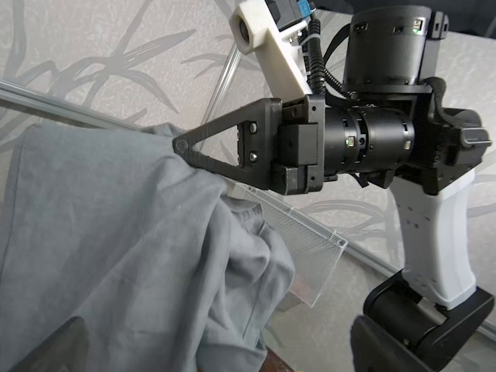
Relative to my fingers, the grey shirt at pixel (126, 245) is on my left.
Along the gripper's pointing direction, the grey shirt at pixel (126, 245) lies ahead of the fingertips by 69 mm.
